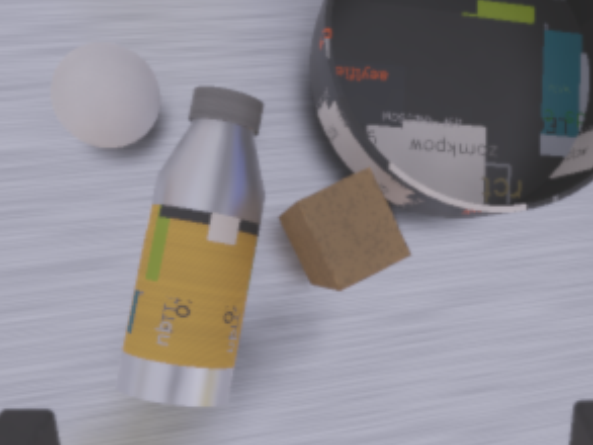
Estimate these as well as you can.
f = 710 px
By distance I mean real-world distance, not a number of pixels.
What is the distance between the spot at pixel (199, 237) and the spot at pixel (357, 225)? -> 6.7 cm
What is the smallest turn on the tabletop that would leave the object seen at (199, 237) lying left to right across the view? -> 80 degrees
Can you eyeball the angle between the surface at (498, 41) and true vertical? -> 90 degrees
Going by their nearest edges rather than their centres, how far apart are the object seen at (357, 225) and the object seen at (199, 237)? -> 0.8 cm
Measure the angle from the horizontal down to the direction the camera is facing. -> 83 degrees
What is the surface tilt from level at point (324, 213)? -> 0 degrees
